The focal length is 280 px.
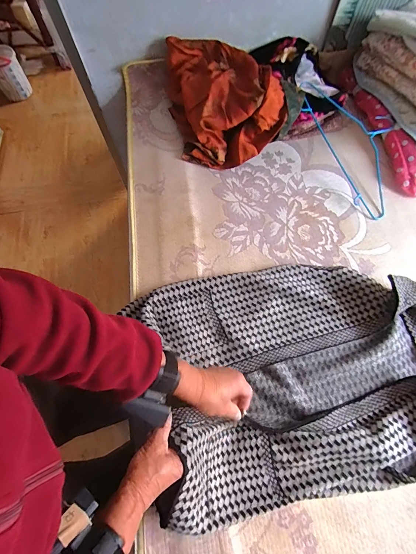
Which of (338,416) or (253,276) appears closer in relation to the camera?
(338,416)

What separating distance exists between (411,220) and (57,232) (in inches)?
63.90

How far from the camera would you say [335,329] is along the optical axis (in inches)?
23.95

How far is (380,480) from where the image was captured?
0.49 meters

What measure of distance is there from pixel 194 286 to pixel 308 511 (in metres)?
0.46

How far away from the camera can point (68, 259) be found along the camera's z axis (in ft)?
4.84

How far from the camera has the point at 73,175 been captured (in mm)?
1688

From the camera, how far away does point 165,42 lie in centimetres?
76.4

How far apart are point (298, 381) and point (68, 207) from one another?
1.56 meters

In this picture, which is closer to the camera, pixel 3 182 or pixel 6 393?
pixel 6 393

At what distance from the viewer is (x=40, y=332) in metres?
0.27

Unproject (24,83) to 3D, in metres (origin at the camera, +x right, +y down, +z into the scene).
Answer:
(-1.155, -1.218, 1.769)

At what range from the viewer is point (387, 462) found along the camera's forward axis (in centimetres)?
49.2

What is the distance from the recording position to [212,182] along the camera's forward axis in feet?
2.53

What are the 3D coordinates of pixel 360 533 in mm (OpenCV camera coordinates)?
(261, 439, 481)

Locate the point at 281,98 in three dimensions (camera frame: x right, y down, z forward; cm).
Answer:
(19.1, -46.2, 72.8)

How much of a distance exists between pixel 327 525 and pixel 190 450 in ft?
0.95

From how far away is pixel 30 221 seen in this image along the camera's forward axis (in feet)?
5.14

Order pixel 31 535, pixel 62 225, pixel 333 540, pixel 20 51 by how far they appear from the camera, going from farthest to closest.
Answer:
pixel 20 51 > pixel 62 225 > pixel 333 540 > pixel 31 535

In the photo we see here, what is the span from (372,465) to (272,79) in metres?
0.86

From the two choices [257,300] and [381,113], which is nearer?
[257,300]

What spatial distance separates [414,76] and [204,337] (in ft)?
2.86

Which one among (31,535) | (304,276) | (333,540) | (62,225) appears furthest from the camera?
(62,225)
